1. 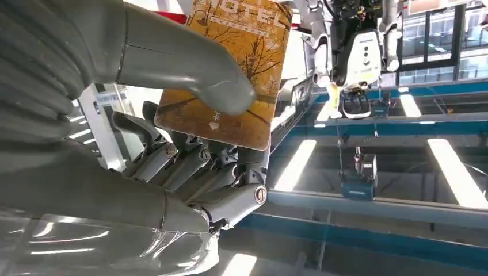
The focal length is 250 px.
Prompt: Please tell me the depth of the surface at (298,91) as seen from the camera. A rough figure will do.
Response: 526 centimetres, roughly.

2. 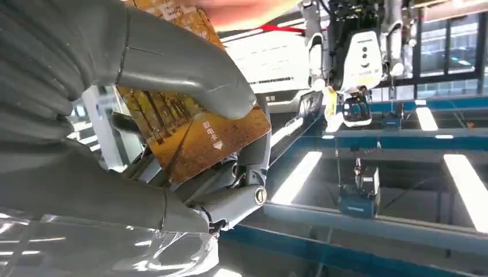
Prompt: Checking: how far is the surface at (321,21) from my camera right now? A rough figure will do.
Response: Depth: 174 centimetres.

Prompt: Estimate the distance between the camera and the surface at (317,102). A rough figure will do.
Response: Its depth is about 543 centimetres.

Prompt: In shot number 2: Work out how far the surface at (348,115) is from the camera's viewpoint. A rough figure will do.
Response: The camera is 193 centimetres from the surface at (348,115).

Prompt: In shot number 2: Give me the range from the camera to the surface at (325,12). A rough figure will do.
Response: The depth is 172 centimetres.

